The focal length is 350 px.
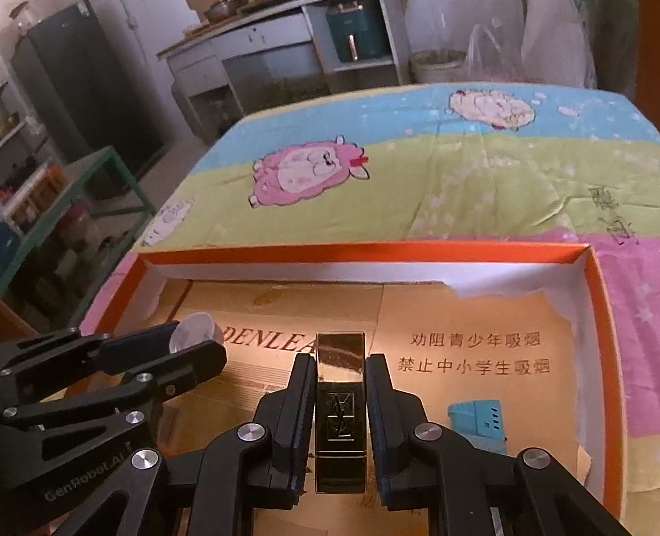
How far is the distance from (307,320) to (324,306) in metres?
0.012

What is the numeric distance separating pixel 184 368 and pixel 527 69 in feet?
4.426

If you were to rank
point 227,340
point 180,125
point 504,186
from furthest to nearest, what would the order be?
1. point 180,125
2. point 504,186
3. point 227,340

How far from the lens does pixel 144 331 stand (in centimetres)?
16.6

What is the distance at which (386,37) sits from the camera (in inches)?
49.17

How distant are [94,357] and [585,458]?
0.751 ft

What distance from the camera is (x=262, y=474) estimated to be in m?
0.066

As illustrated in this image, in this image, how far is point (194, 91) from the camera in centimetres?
162.9

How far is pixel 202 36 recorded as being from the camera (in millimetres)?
1314

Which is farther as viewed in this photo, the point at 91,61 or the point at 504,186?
the point at 91,61

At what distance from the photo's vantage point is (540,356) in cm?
13.7

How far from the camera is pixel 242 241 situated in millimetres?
270

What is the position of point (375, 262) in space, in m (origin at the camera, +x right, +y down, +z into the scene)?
(0.024, -0.003, 0.184)

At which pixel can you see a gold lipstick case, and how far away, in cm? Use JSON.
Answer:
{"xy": [341, 413], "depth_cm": 9.8}

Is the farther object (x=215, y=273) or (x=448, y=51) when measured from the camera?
(x=448, y=51)

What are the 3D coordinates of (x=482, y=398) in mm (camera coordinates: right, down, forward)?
(66, 57, 135)

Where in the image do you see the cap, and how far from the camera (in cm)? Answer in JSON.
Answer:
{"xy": [193, 331], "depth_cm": 17.7}

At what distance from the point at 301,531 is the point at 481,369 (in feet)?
0.359

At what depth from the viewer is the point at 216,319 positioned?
0.216 metres
